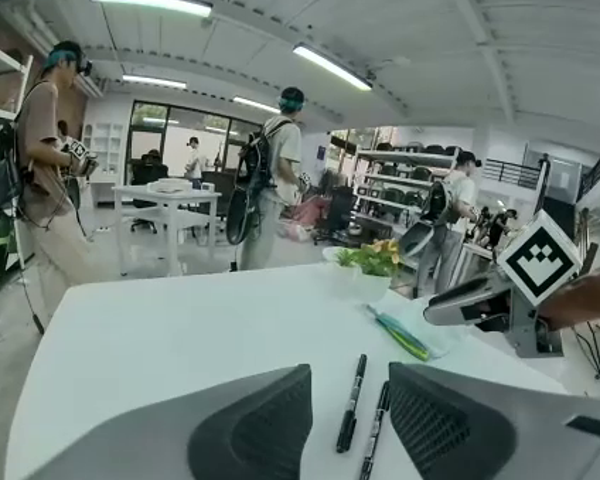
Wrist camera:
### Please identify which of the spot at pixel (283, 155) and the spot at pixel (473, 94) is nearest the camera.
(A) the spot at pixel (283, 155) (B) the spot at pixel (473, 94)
(A)

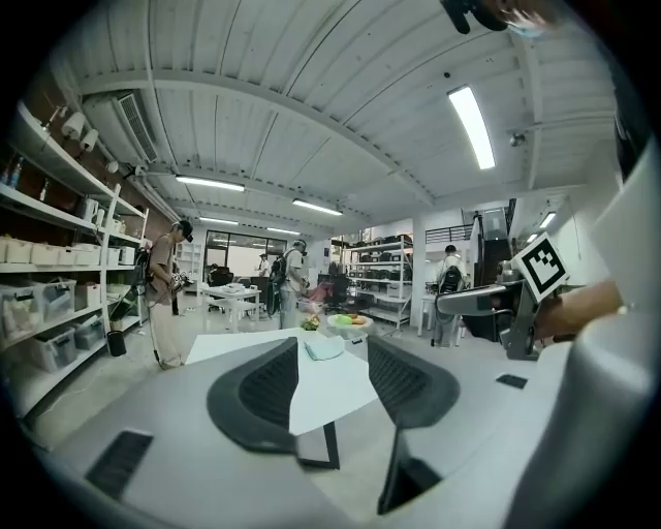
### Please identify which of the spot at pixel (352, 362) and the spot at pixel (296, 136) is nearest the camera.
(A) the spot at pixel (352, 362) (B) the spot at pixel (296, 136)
(A)

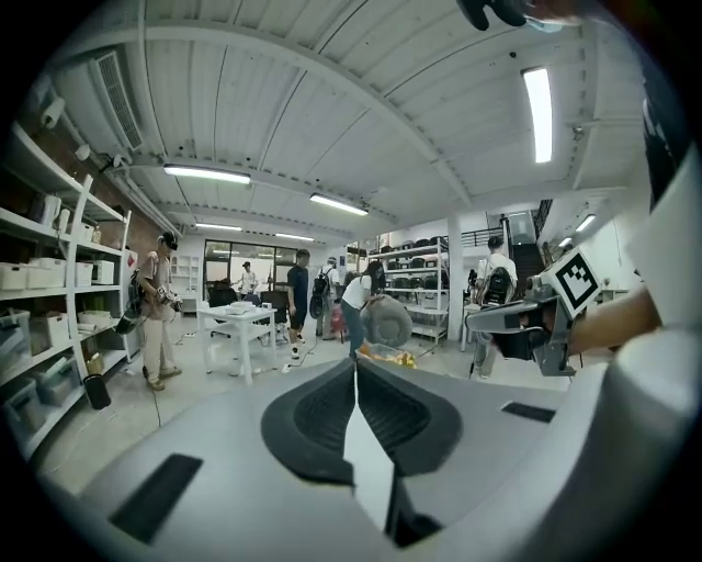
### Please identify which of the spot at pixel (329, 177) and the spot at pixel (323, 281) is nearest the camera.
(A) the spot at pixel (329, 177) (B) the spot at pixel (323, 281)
(A)

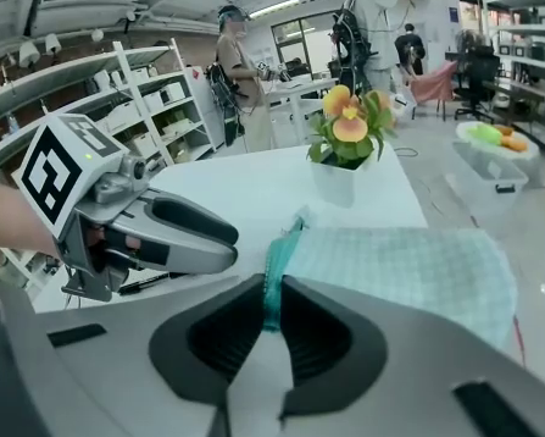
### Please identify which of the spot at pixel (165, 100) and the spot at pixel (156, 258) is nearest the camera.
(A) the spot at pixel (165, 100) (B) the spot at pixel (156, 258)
(B)

